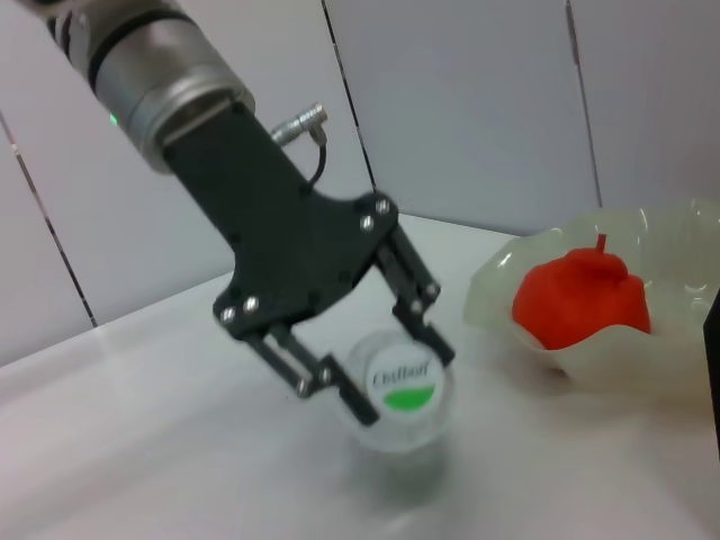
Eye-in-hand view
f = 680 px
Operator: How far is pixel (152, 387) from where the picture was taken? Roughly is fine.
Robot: About 61 centimetres from the camera.
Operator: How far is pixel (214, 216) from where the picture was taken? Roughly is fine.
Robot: About 29 centimetres from the camera.
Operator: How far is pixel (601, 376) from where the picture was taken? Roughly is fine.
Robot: About 40 centimetres from the camera.
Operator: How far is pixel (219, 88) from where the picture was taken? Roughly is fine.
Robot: About 30 centimetres from the camera.
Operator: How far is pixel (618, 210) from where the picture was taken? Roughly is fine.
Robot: About 53 centimetres from the camera.
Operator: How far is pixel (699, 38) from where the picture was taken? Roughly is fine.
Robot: About 46 centimetres from the camera.
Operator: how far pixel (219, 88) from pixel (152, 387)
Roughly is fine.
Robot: My estimate is 38 centimetres.
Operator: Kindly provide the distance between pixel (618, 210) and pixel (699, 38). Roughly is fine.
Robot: Straight line: 13 centimetres.
